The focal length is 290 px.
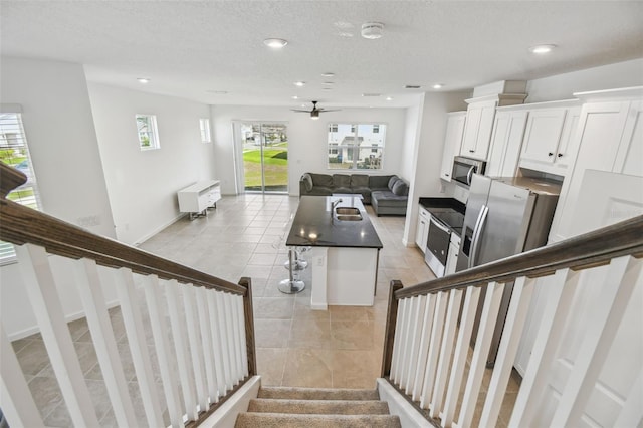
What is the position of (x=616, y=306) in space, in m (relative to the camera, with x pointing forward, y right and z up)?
(0.61, 0.63, -0.20)

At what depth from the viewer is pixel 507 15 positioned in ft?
4.98

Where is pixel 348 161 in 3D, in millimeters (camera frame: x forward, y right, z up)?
(9359, 870, 1724)

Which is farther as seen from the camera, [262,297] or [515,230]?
[262,297]

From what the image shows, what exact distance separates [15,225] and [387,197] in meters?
7.47

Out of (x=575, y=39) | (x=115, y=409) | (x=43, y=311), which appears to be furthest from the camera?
(x=575, y=39)

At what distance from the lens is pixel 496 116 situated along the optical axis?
3518 millimetres

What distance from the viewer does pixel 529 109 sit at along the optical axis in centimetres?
297

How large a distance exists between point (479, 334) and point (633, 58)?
9.43 feet

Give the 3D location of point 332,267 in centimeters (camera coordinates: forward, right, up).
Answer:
(365, 13, -69)

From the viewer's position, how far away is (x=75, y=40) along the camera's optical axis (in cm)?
212

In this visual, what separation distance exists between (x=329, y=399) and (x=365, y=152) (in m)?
7.91

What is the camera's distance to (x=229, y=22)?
1.73 m

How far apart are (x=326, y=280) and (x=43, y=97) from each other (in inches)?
138

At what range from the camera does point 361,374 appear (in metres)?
2.76

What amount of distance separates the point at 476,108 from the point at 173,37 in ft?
12.3

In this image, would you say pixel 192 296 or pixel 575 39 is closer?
pixel 192 296

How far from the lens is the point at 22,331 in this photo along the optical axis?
2980 mm

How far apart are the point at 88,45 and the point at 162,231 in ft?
14.9

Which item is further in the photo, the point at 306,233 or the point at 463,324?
the point at 306,233

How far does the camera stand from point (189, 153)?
7406 millimetres

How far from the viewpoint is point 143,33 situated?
194 centimetres

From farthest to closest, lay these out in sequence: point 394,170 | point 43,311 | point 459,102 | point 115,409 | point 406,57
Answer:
point 394,170, point 459,102, point 406,57, point 115,409, point 43,311
